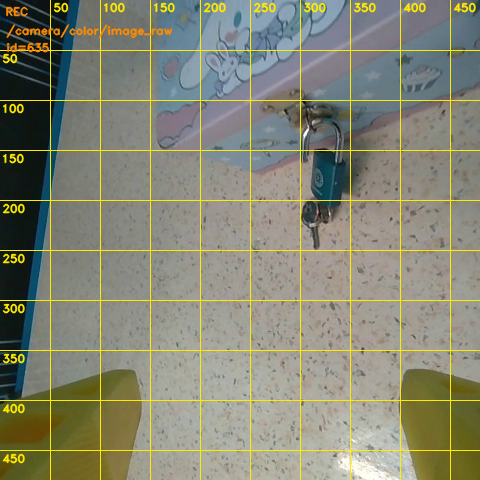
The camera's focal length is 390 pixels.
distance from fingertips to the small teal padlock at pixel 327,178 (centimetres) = 13.6
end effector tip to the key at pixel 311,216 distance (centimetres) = 15.1
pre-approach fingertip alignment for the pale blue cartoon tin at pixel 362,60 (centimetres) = 3.6 right and 6.9 up
